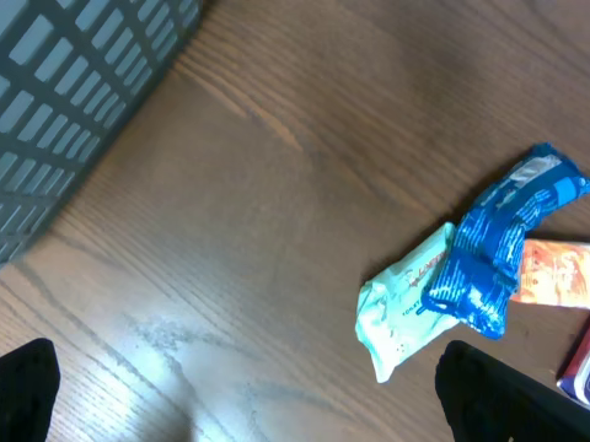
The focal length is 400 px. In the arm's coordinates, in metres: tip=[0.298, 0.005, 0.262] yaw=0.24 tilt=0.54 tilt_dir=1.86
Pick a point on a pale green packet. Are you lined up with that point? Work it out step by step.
Pale green packet: pixel (398, 325)
Spot straight below the gripper: (251, 284)
Gap right in the image ~ 0.121 m
Gap up in the image ~ -0.030 m
Image right, in the arm's axes = (cos(yaw), sin(yaw)) = (cos(0.24), sin(0.24)) = (0.971, 0.238)
Image up, in the arm's axes = (-sin(yaw), cos(yaw)) = (-0.238, 0.971)
Move = gap right * image right + gap up * image up = 0.121 * (0.971, 0.238) + (-0.030) * (-0.238, 0.971) = (0.125, 0.000) m
Goal = tip + move = (0.298, 0.005) + (0.125, 0.000) = (0.423, 0.005) m
Length of the move = sqrt(0.125**2 + 0.000**2) = 0.125 m
Lined up (within 0.02 m)? 0.125 >= 0.02, so no
